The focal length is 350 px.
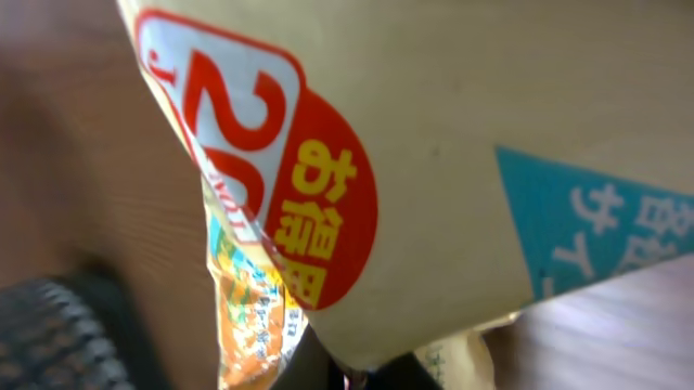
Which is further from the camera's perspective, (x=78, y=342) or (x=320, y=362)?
(x=78, y=342)

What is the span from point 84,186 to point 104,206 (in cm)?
4.3

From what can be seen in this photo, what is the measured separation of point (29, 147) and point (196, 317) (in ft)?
1.139

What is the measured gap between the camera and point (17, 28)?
33.8 cm

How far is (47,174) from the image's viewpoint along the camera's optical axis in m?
0.462

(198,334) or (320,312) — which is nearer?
(320,312)

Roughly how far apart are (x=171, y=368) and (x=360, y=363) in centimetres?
48.9

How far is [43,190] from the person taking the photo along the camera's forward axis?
0.498m

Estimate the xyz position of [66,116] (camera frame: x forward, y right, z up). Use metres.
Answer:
(0.348, -0.277, 0.077)

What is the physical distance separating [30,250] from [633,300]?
34.79 inches

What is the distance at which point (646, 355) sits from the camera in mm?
125

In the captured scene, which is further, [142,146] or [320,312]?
[142,146]

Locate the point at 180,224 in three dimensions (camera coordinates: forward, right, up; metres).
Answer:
(0.291, -0.136, -0.026)

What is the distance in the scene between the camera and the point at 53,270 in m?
0.643

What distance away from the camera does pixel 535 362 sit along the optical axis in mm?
151

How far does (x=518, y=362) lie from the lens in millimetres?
156

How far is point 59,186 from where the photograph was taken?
17.72 inches

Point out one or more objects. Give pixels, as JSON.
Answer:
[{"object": "packet", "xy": [455, 163]}]
